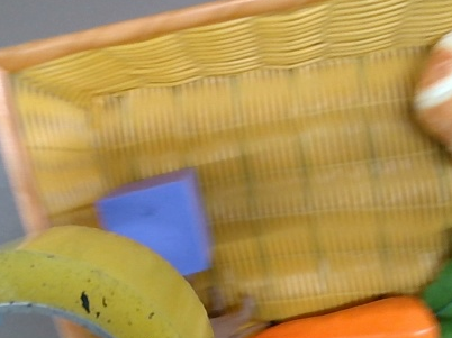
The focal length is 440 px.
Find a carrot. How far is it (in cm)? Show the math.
Location: (394, 325)
Edge pixels: (274, 326), (439, 326)
Size in the image = 439 − 274 = 165 px
Real size ≈ 11.8 cm
Distance from the camera = focal length × real size / size in the image = 440 × 11.8 / 165 = 31.5 cm
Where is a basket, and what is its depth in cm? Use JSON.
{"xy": [277, 91], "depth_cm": 30.9}
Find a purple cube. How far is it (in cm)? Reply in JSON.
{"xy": [156, 211], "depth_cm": 27.8}
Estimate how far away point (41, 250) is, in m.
0.121
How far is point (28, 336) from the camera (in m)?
0.389
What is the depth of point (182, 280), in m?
0.158
